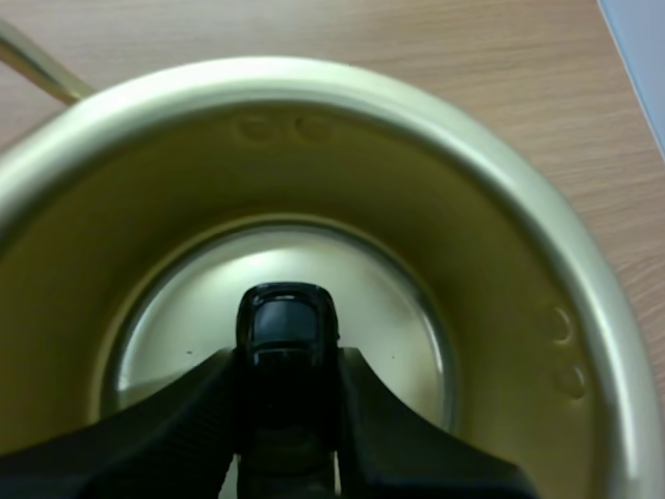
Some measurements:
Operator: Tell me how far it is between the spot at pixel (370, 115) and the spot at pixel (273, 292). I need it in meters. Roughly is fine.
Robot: 0.05 meters.
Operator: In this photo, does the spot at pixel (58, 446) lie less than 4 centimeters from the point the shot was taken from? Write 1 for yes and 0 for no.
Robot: 0
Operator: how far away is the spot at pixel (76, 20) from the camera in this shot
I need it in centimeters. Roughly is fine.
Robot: 17 centimeters.
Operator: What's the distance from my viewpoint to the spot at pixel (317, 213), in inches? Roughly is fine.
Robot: 6 inches.
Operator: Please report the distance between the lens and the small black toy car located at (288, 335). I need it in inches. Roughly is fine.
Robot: 4 inches.
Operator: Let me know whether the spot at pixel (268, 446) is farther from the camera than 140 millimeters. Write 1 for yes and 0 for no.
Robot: 0
